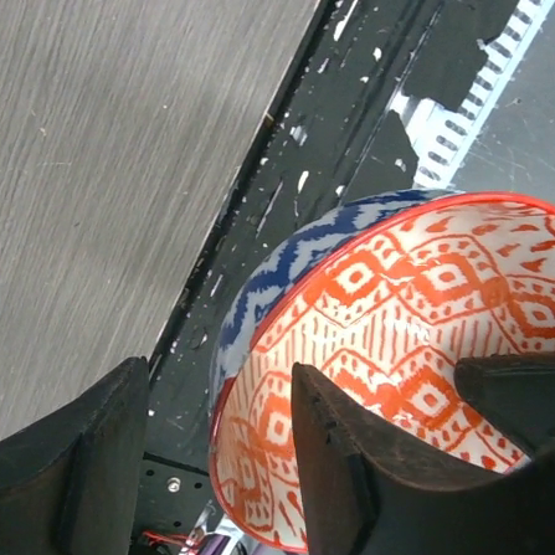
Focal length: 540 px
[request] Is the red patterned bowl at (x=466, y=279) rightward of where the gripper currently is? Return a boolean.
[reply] true
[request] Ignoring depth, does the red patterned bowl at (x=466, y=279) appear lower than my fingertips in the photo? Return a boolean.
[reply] false
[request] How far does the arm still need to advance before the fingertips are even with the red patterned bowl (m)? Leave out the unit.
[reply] 0.031
